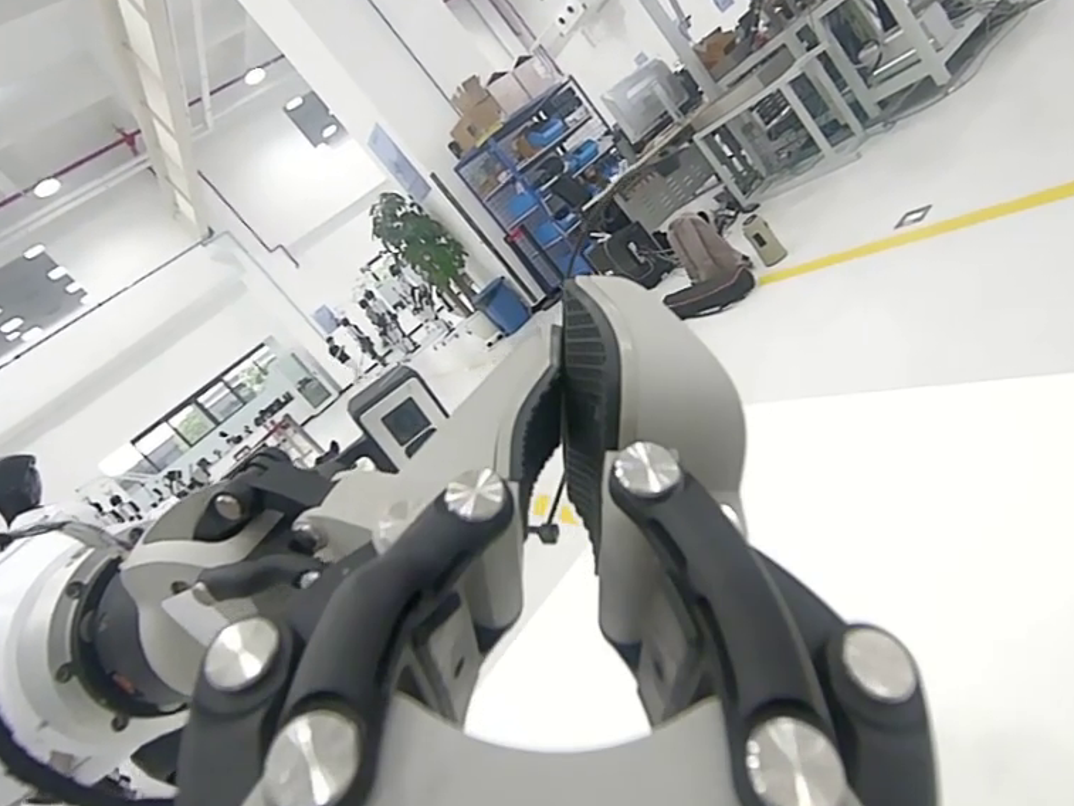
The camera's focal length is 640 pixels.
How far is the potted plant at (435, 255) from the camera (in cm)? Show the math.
Physical span ≈ 114.1 cm
Opposite edges: (375, 205), (473, 287)
Span in pixels = √((473 − 375)² + (287 − 205)²) = 128 px
Distance from the camera = focal length × physical span / span in pixels = 640 × 114.1 / 128 = 570.5 cm
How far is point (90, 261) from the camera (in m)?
6.671
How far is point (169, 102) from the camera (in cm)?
609.9
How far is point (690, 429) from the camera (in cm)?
11.4
